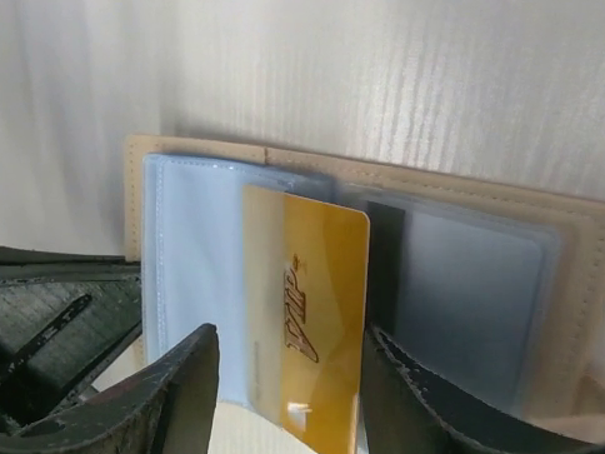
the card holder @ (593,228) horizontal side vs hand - Right
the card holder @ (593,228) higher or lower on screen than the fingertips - Higher
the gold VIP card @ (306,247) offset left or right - Right by 5mm
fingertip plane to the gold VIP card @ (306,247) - 17mm
